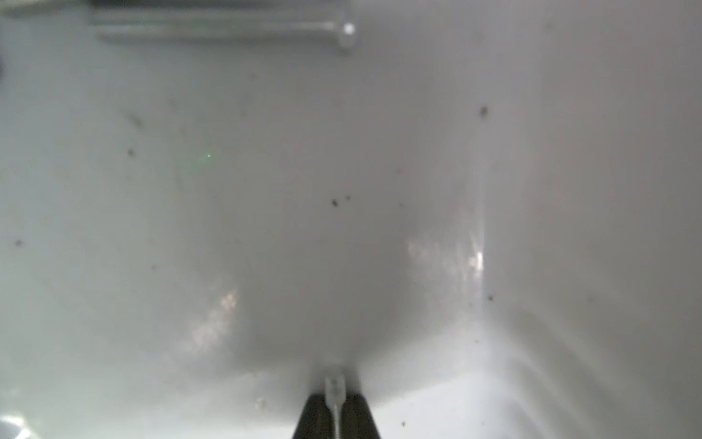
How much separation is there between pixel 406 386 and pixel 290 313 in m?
0.041

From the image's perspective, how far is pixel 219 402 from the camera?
84mm

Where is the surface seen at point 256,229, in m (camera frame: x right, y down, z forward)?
(-0.018, 0.002, 0.060)

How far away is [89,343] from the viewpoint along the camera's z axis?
0.220ft

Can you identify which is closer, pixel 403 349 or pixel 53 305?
pixel 53 305

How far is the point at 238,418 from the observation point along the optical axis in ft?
0.286

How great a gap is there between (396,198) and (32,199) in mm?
62

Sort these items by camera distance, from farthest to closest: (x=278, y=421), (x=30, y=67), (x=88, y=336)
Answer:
(x=278, y=421), (x=88, y=336), (x=30, y=67)

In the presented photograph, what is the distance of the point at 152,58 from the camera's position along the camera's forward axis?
0.048 m

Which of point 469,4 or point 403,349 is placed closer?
point 469,4

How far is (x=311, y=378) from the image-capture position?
8.4cm

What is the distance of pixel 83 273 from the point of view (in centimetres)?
6.0

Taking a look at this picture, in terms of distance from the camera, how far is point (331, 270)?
0.223ft

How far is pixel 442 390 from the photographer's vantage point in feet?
0.298

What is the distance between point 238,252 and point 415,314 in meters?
0.044

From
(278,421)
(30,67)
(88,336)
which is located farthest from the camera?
(278,421)

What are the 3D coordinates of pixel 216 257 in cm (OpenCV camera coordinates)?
(-2.6, 0.7, 6.2)

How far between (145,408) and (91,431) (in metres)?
0.014

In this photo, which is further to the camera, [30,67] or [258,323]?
[258,323]

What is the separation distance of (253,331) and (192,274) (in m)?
0.020

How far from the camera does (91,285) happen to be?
6.1cm

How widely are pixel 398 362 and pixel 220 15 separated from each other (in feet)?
0.263

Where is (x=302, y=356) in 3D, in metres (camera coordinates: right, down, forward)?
(-0.012, 0.032, 0.081)
